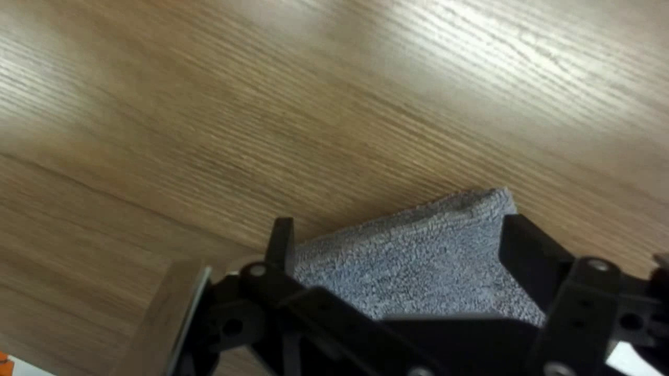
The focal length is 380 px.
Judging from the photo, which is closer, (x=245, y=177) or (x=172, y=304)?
(x=172, y=304)

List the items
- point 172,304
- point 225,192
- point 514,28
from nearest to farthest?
1. point 172,304
2. point 514,28
3. point 225,192

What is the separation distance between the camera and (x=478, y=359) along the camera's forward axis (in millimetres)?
85

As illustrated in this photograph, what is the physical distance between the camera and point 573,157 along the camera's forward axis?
26.8cm

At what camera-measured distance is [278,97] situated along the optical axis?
276mm

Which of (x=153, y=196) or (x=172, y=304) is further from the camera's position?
(x=153, y=196)

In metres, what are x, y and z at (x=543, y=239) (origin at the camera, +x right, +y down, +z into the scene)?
(0.076, 0.018, 0.140)

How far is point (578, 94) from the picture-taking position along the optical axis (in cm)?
25.9

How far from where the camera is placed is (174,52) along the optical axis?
275 mm

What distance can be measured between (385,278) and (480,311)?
0.068m

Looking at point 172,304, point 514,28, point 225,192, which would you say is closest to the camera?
point 172,304

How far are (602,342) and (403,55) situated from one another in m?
0.221

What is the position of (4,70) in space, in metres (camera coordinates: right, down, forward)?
(-0.247, -0.089, 0.286)

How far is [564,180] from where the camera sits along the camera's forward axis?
0.889 feet

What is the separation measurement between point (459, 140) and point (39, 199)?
1.066ft

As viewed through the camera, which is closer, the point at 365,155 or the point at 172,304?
the point at 172,304

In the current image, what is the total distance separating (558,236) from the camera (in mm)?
277

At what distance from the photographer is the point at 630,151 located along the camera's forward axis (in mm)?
264

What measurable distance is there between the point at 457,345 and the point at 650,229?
0.266 m

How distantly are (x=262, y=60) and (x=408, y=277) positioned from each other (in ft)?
0.603

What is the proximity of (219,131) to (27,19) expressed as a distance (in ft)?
0.530

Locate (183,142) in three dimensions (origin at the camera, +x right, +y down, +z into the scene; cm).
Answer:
(-11.4, -3.5, 28.5)

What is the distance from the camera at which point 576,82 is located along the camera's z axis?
0.258 m
